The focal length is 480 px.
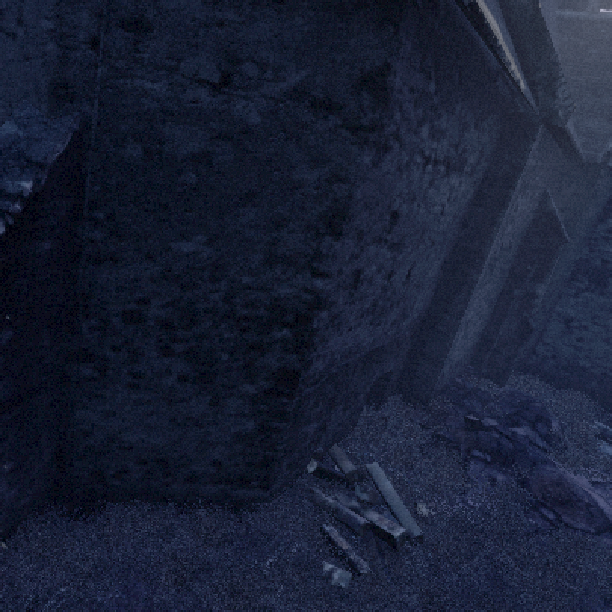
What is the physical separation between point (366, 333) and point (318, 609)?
13.7 feet

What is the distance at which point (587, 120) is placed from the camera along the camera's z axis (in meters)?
16.2

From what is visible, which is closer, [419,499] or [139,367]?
[139,367]

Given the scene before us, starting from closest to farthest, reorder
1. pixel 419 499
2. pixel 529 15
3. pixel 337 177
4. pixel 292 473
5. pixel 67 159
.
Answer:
pixel 67 159
pixel 337 177
pixel 292 473
pixel 419 499
pixel 529 15

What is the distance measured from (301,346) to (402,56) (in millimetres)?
3508

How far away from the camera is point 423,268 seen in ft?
31.5

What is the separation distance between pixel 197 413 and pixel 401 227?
412cm

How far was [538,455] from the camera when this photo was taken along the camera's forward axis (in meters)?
11.0

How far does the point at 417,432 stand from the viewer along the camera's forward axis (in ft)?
35.3

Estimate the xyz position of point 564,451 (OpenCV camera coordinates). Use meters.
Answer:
(6.19, 3.56, 12.03)

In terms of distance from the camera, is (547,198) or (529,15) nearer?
(529,15)

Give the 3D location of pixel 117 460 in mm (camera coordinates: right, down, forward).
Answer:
(-2539, 2078, 6136)

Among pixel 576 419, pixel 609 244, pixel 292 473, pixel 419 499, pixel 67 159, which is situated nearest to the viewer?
pixel 67 159

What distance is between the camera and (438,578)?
6822 millimetres

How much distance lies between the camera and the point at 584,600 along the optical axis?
764cm

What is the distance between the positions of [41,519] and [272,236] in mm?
4565

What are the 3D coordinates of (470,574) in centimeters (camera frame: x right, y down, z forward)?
(241, 400, 708)

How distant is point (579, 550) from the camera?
8.25 metres

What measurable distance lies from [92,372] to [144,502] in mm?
2185

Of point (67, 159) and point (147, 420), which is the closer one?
point (67, 159)

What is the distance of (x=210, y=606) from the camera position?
203 inches

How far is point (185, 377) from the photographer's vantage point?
6009 mm

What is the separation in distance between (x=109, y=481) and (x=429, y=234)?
6.69m
